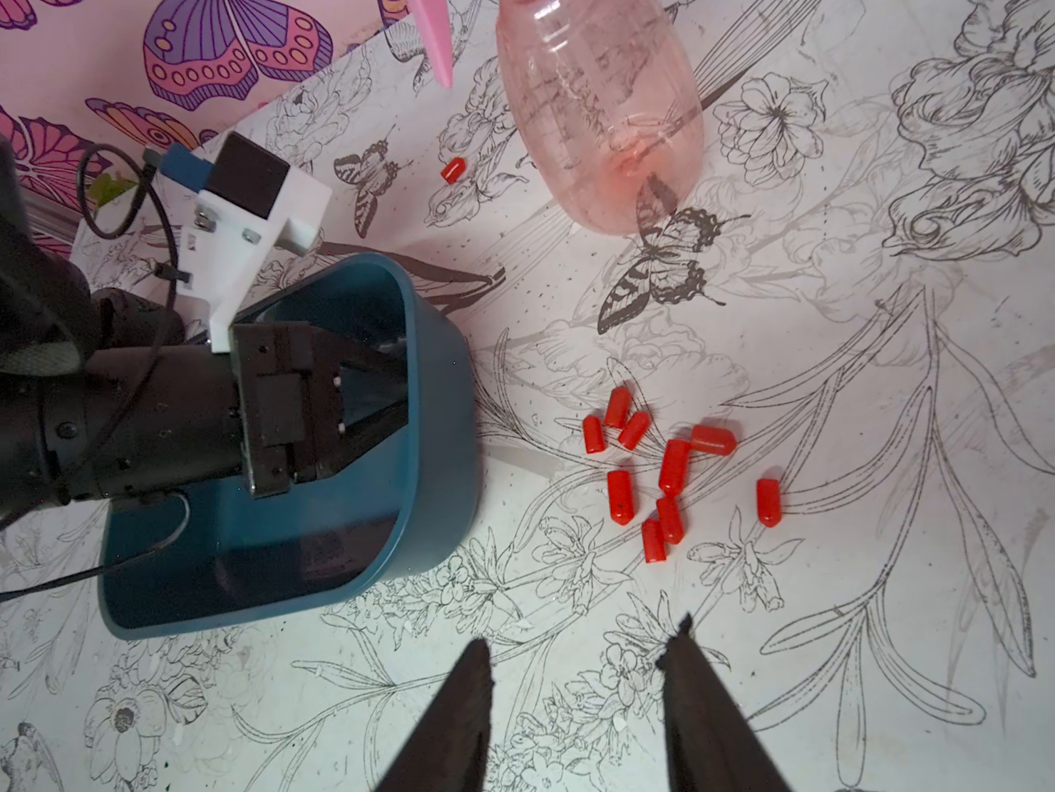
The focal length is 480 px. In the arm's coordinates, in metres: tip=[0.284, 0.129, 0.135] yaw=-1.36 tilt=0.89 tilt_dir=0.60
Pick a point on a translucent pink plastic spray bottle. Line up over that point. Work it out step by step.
Translucent pink plastic spray bottle: pixel (601, 93)
Going straight down, the gripper lands at: (706, 619)
Gap right in the picture ~ -0.010 m
Gap up in the picture ~ 0.187 m
Picture right, in the arm's axes = (cos(yaw), sin(yaw)) = (cos(-1.36), sin(-1.36)) = (0.209, -0.978)
Picture up, in the arm's axes = (-sin(yaw), cos(yaw)) = (0.978, 0.209)
Move = gap right * picture right + gap up * picture up = -0.010 * (0.209, -0.978) + 0.187 * (0.978, 0.209) = (0.181, 0.049) m
Target = tip + move = (0.284, 0.129) + (0.181, 0.049) = (0.465, 0.178) m
Length of the move = sqrt(0.181**2 + 0.049**2) = 0.188 m
Lined up to begin with (within 0.02 m)? 0.188 >= 0.02, so no
